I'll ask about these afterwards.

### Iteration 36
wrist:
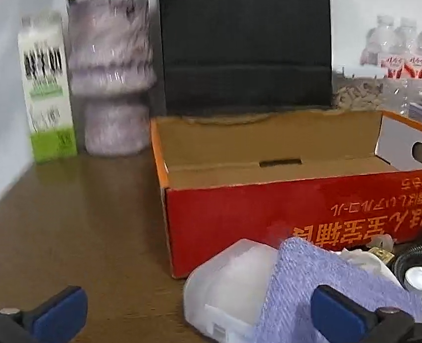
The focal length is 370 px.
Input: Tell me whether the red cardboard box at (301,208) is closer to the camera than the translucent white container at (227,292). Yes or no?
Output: No.
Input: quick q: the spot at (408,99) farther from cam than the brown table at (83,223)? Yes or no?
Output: Yes.

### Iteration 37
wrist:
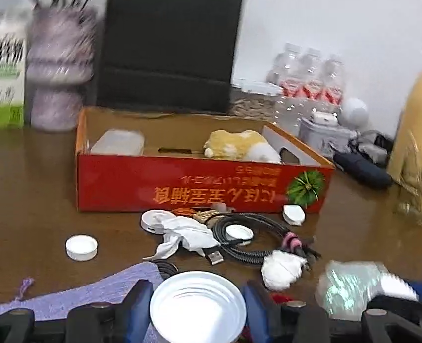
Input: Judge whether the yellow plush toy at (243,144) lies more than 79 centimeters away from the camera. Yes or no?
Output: No.
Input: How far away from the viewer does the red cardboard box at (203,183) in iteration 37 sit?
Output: 42.9 centimeters.
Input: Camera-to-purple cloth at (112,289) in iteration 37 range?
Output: 26.5 centimeters.

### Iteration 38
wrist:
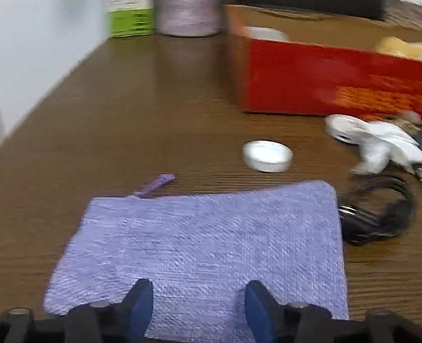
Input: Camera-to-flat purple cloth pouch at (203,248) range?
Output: 18.7 centimeters.
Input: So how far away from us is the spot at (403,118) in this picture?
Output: 32.8 centimeters.
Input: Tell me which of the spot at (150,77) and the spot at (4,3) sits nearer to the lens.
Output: The spot at (150,77).
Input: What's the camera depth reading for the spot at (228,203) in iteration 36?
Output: 24.1 centimeters.
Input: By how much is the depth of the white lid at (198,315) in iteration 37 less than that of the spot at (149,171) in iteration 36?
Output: 34.4 centimeters.

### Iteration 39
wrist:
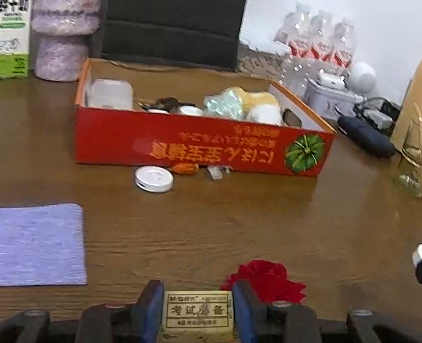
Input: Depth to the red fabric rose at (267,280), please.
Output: 26.7 centimeters.
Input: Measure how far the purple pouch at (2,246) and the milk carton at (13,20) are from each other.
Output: 51.8 centimeters.
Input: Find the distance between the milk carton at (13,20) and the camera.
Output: 58.9 centimeters.
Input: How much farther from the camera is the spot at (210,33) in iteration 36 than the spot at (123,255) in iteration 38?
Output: 32.7 centimeters.
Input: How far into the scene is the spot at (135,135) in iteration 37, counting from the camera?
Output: 57.2 centimeters.
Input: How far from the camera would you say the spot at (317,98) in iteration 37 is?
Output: 82.9 centimeters.
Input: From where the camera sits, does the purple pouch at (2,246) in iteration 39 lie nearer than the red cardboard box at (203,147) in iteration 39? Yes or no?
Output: Yes.
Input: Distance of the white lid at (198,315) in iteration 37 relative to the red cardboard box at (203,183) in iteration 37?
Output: 29.7 centimeters.
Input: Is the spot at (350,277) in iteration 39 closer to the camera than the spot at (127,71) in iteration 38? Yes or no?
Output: Yes.
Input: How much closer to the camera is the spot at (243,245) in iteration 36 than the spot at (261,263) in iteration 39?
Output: 6.3 centimeters.
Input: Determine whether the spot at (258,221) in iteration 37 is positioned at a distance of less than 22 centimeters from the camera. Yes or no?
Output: No.
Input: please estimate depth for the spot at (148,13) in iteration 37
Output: 63.3 centimeters.
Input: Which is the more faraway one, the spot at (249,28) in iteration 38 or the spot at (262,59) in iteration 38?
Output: The spot at (249,28) in iteration 38.
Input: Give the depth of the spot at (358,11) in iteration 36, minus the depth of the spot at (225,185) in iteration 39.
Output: 18.5 centimeters.
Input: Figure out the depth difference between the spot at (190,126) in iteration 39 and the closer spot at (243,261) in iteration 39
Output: 8.9 centimeters.
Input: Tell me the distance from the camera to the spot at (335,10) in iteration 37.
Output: 80.4 centimeters.
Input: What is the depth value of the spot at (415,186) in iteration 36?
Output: 26.5 centimeters.
